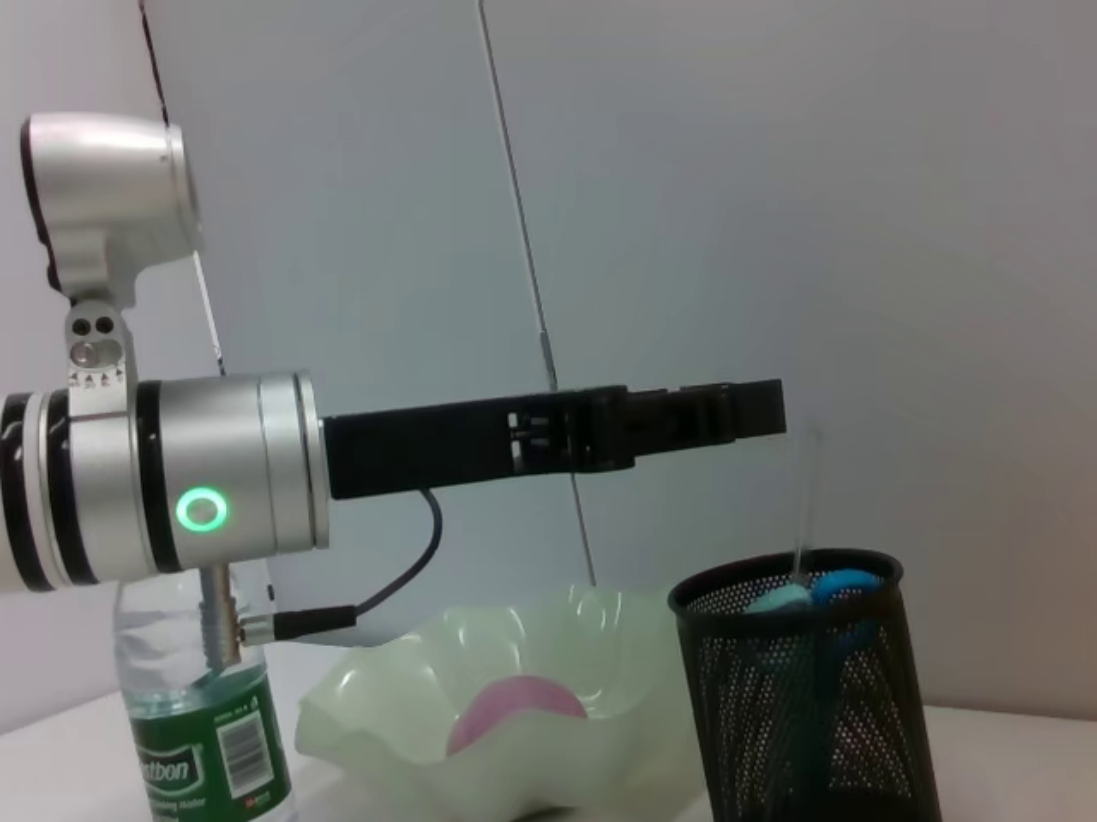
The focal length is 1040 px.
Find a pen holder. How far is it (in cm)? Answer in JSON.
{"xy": [809, 718], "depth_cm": 33.9}
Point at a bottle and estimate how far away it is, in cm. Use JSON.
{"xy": [208, 740], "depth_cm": 43.8}
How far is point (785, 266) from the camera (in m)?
0.50
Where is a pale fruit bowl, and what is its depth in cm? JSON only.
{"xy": [379, 718], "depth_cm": 54.0}
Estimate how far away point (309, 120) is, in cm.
74.4
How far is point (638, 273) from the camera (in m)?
0.56
